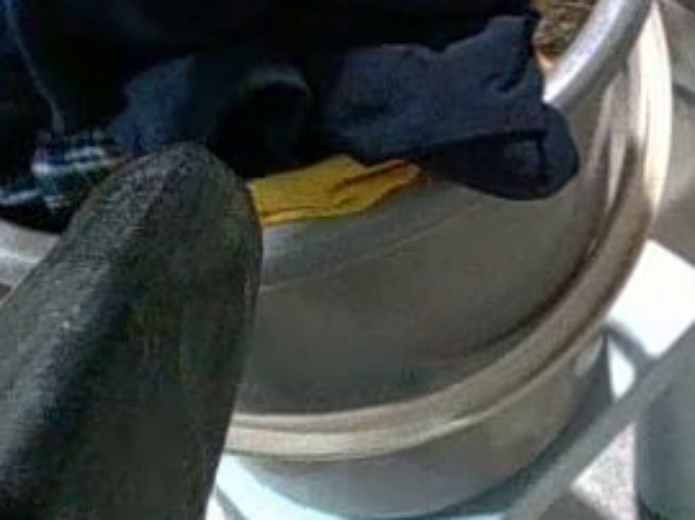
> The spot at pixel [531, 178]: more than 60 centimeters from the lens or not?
No.
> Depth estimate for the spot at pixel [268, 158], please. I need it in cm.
I'd say 31.3 centimeters.
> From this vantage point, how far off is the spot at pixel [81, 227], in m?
That's 0.085 meters.
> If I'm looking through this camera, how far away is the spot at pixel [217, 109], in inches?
Approximately 11.9 inches.
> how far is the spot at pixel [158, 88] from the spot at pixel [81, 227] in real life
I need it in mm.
Roughly 232 millimeters.
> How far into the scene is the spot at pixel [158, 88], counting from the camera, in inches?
12.2 inches.
